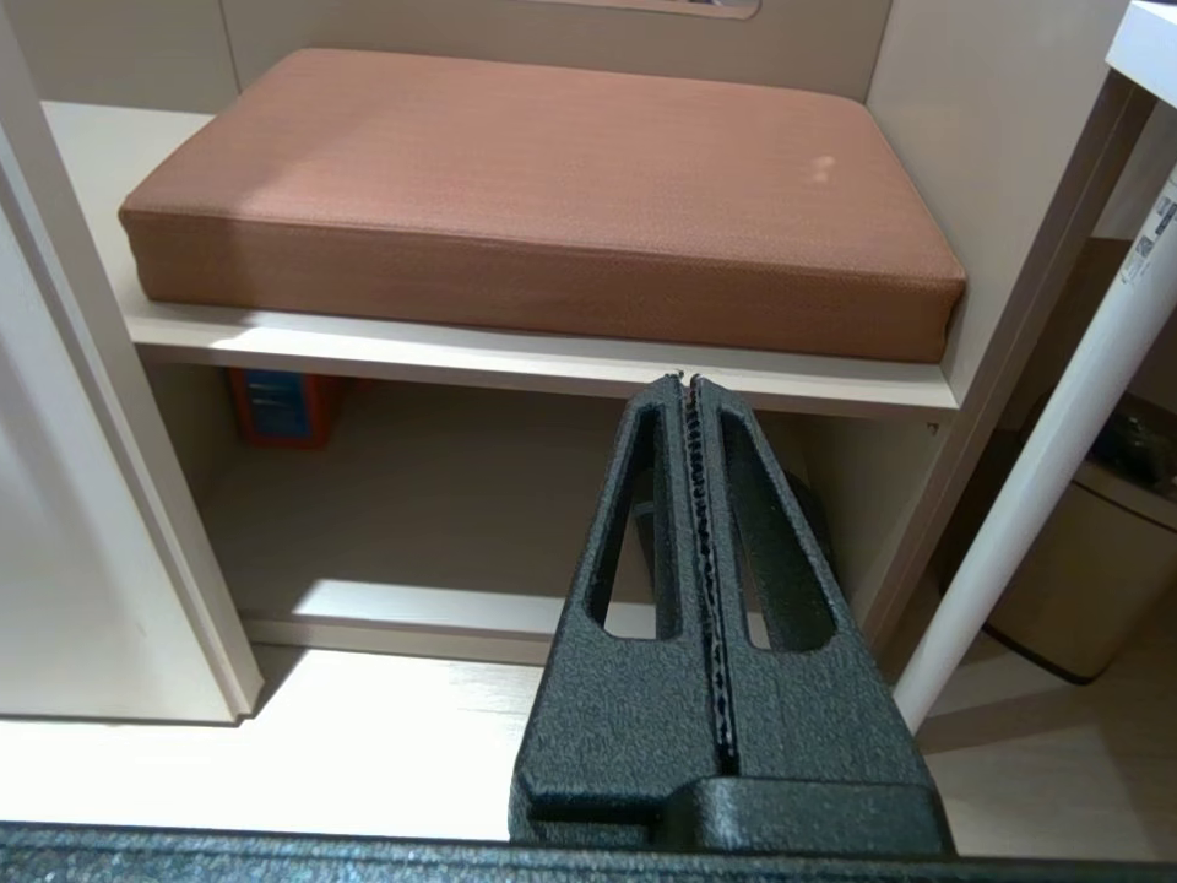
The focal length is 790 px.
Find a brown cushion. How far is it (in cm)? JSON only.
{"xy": [543, 185], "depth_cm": 68.7}
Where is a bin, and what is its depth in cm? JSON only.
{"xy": [1119, 540], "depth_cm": 82.3}
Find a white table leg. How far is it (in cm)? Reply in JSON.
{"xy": [1046, 453], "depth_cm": 57.6}
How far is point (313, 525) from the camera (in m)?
0.975
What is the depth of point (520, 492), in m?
1.040
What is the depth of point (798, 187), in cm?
72.4
